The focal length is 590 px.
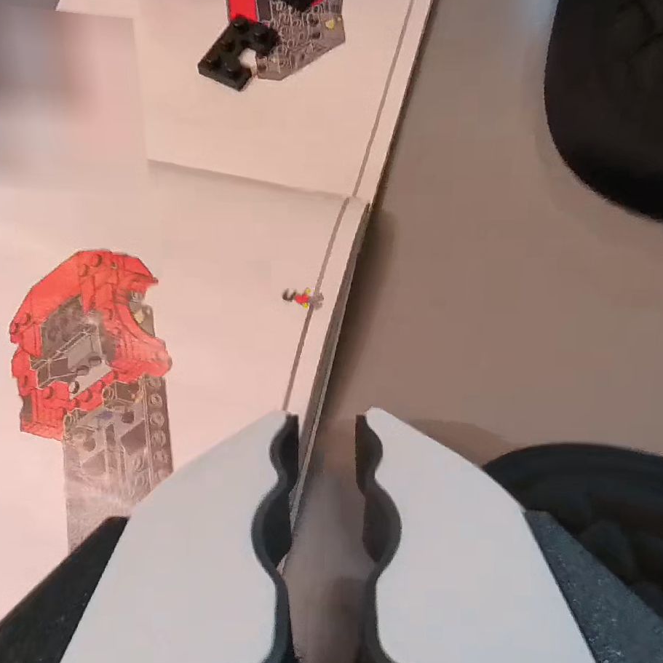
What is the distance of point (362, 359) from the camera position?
172 mm

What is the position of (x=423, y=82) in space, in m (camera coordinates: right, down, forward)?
(0.030, -0.076, 0.214)

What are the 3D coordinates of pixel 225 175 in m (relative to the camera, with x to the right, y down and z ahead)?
(-0.034, -0.045, 0.199)

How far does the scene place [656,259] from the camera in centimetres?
18.1

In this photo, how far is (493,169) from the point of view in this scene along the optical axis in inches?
7.80

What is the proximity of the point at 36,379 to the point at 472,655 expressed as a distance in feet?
0.475

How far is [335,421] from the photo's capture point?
0.164 m

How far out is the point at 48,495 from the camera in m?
0.155

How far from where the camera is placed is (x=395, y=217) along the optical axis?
0.631 feet

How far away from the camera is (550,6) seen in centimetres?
22.5

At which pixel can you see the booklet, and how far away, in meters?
(234,227), 0.179 meters

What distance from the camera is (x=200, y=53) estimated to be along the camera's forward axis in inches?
8.73
